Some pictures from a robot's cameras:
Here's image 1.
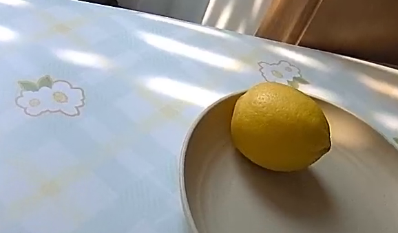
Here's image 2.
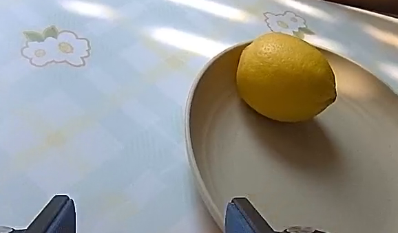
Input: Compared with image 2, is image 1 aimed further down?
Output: No
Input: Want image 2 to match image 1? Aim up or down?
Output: Up
